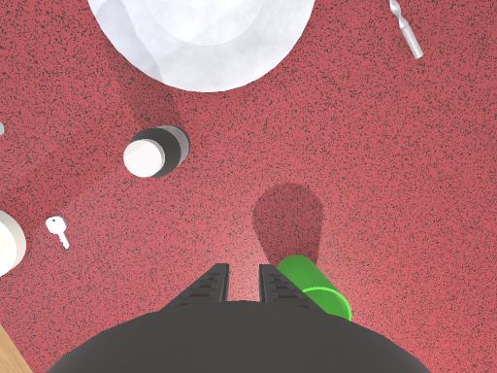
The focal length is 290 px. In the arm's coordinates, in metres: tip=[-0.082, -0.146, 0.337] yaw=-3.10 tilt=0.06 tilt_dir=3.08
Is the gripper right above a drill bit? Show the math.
Drill bit: at (406, 30)
Spot straight below the gripper: (234, 166)
Error right in the picture ≈ 0.190 m
Error up in the picture ≈ 0.157 m
Picture right, in the arm's axes = (cos(yaw), sin(yaw)) = (cos(-3.10), sin(-3.10)) = (-0.999, -0.042)
Picture up, in the arm's axes = (-sin(yaw), cos(yaw)) = (0.042, -0.999)
Move = error right · picture right + error up · picture up = 0.190 · (-0.999, -0.042) + 0.157 · (0.042, -0.999) = (-0.183, -0.165) m
Goal = tip + move = (-0.082, -0.146) + (-0.183, -0.165) = (-0.265, -0.311) m
Length of the move = √((-0.183)² + (-0.165)²) = 0.246 m
Lined up (within 0.02 m)? 0.246 ≥ 0.02, so no
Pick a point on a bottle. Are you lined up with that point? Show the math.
Bottle: at (154, 153)
Spot straight below the gripper: (234, 166)
Error right in the picture ≈ -0.067 m
Error up in the picture ≈ 0.031 m
Picture right, in the arm's axes = (cos(yaw), sin(yaw)) = (cos(-3.10), sin(-3.10)) = (-0.999, -0.042)
Picture up, in the arm's axes = (-sin(yaw), cos(yaw)) = (0.042, -0.999)
Move = error right · picture right + error up · picture up = -0.067 · (-0.999, -0.042) + 0.031 · (0.042, -0.999) = (0.068, -0.028) m
Goal = tip + move = (-0.082, -0.146) + (0.068, -0.028) = (-0.014, -0.174) m
Length of the move = √(0.068² + (-0.028)²) = 0.074 m
Lined up (within 0.02 m)? 0.074 ≥ 0.02, so no
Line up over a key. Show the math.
Key: at (58, 228)
Spot straight below the gripper: (234, 166)
Error right in the picture ≈ -0.217 m
Error up in the picture ≈ -0.078 m
Picture right, in the arm's axes = (cos(yaw), sin(yaw)) = (cos(-3.10), sin(-3.10)) = (-0.999, -0.042)
Picture up, in the arm's axes = (-sin(yaw), cos(yaw)) = (0.042, -0.999)
Move = error right · picture right + error up · picture up = -0.217 · (-0.999, -0.042) + (-0.078) · (0.042, -0.999) = (0.214, 0.087) m
Goal = tip + move = (-0.082, -0.146) + (0.214, 0.087) = (0.132, -0.059) m
Length of the move = √(0.214² + 0.087²) = 0.231 m
Already lined up (within 0.02 m)? 0.231 ≥ 0.02, so no
